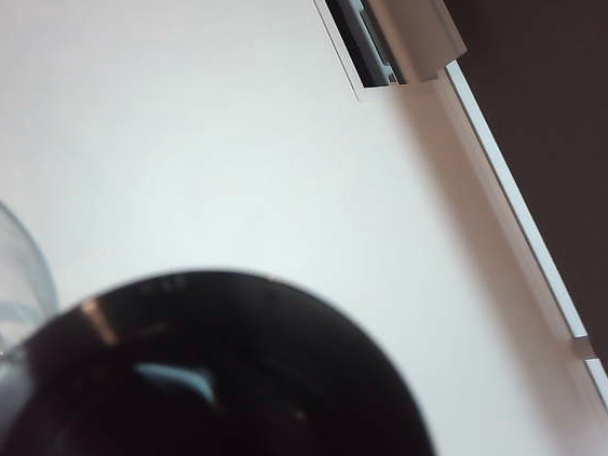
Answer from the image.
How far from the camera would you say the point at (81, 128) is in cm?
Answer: ~30.5 cm
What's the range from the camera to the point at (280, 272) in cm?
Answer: ~34.8 cm
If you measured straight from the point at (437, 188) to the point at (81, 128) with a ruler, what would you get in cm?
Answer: ~31.8 cm
